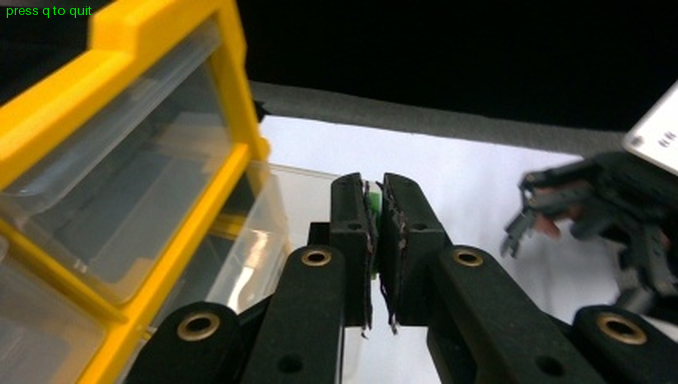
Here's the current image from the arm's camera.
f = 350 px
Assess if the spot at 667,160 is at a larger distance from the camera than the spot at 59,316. Yes.
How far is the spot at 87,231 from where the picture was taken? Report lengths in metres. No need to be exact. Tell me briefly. Close to 0.13 m.
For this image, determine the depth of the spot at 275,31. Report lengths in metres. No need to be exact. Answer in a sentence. It's about 1.33 m away.
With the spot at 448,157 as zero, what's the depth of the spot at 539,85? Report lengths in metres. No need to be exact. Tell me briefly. About 0.70 m further away.
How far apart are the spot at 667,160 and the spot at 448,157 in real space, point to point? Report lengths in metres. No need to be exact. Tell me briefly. ~0.29 m
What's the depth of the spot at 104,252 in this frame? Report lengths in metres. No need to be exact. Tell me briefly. 0.14 m.
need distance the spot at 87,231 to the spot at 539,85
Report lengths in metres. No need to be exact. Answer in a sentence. I get 1.40 m.
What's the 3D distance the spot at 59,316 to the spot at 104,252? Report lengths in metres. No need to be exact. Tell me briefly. 0.03 m
